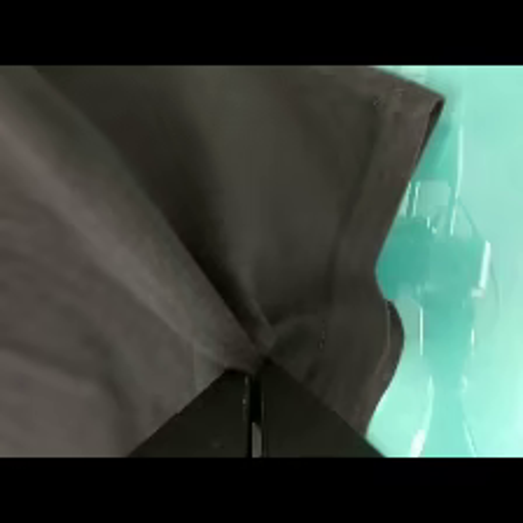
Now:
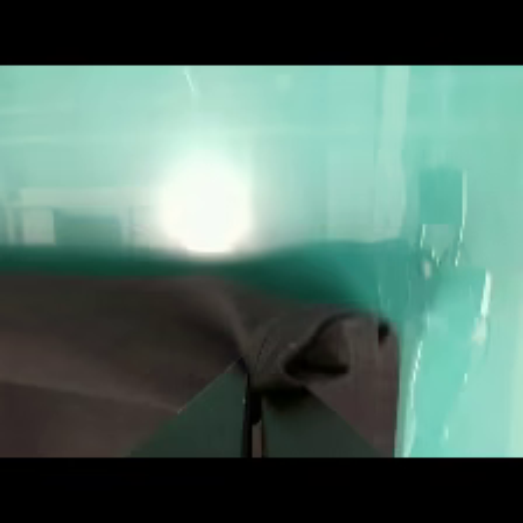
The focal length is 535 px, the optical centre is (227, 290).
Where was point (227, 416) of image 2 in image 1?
on the gripper
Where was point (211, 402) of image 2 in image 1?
on the gripper
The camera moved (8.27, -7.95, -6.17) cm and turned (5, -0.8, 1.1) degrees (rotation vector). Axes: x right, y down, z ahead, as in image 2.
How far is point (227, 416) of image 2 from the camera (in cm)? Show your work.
Same point in image 1: it moves with the camera, so can't triangulate
Estimated depth ~ 12.2 cm
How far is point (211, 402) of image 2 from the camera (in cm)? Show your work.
Same point in image 1: it moves with the camera, so can't triangulate
Estimated depth ~ 12.8 cm
